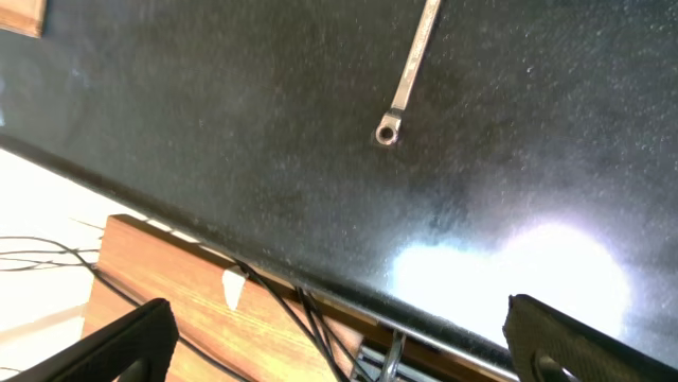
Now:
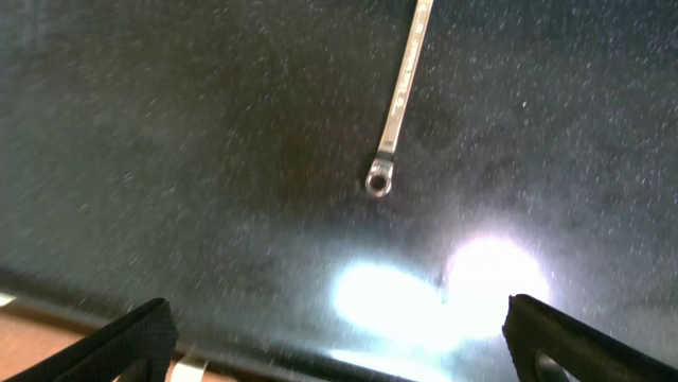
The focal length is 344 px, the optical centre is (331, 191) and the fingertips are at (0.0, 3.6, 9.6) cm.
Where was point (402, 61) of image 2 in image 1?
[417, 30]
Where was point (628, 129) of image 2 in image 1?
[633, 96]
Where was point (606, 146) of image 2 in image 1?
[607, 112]
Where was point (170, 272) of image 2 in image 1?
[225, 197]
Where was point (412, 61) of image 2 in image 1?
[426, 29]
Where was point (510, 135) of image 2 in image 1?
[511, 98]
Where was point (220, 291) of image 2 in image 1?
[260, 215]
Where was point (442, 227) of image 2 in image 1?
[441, 177]
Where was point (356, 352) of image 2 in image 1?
[359, 274]
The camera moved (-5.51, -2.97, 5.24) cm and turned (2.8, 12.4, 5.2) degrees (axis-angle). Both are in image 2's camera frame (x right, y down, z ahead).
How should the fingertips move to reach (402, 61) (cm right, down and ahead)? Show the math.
In image 1: (417, 30)
Lens distortion: small
Without the rotation = (417, 30) rotated by (-2.8, -12.4, -5.2) degrees = (327, 50)
Disparity in x = 327 − 402 = -75 px
Pixels from centre = 327 − 331 = -4 px
Depth = (focal length × move right − pixels from centre × move ahead) ÷ disparity = (344 × (-5.51) − (-4) × 5.24) ÷ (-75) = (-1895.44 − (-20.96)) ÷ (-75) = -1874.48 ÷ (-75) = 25.0 cm
Right of the camera = (x − centre x) × depth ÷ focal length = (402 − 331) × 25.0 ÷ 344 = 5.2 cm
Down from the camera = (y − centre y) × depth ÷ focal length = (61 − 191) × 25.0 ÷ 344 = -9.4 cm
From the fingertips = (right, down, depth) − fingertips = (5.2, -9.4, 25.0) − (0.0, 3.6, 9.6) = (5.2, -13.0, 15.4) cm
Is that point where the fingertips would close? no
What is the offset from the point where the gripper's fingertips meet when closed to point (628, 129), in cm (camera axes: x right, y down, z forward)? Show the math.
In image 1: (633, 96)
Lens distortion: small
Without the rotation = (633, 96) rotated by (-2.8, -12.4, -5.2) degrees = (511, 106)
Disparity in x = 511 − 628 = -117 px
Pixels from centre = 511 − 331 = 180 px
Depth = (focal length × move right − pixels from centre × move ahead) ÷ disparity = (344 × (-5.51) − 180 × 5.24) ÷ (-117) = (-1895.44 − 943.2) ÷ (-117) = -2838.64 ÷ (-117) = 24.3 cm
Right of the camera ≈ 21.2 cm
Down from the camera ≈ -4.4 cm
From the fingertips = (right, down, depth) − fingertips = (21.2, -4.4, 24.3) − (0.0, 3.6, 9.6) = (21.2, -8.0, 14.7) cm
Is that point where the fingertips would close? no
